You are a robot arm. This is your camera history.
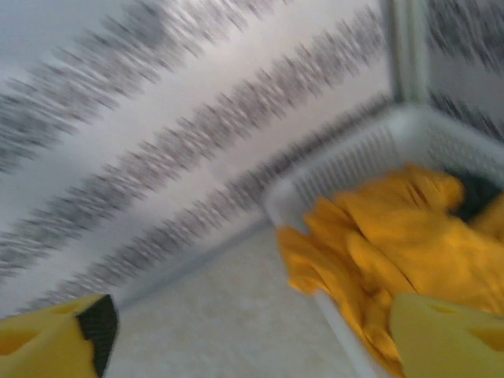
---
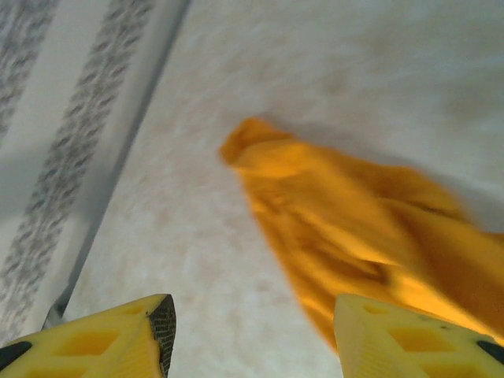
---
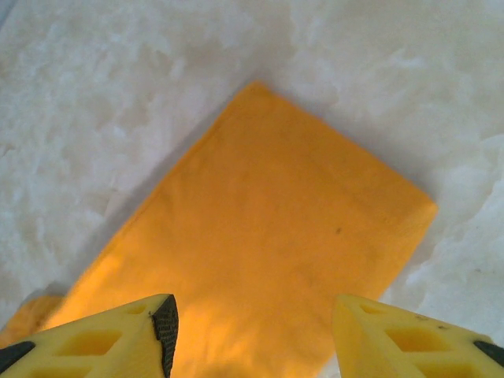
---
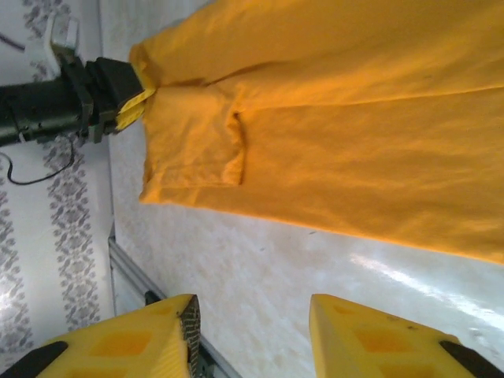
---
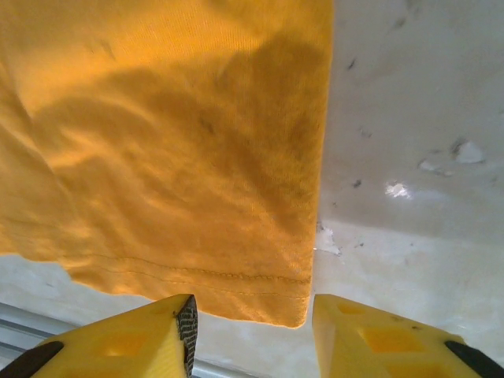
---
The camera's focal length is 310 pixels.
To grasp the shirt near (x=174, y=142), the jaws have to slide left.
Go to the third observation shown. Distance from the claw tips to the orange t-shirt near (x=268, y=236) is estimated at 117 mm.
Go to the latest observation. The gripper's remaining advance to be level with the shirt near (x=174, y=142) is 41 mm.
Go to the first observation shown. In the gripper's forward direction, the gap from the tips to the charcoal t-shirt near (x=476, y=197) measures 244 mm.
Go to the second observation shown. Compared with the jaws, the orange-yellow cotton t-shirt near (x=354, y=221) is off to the right.
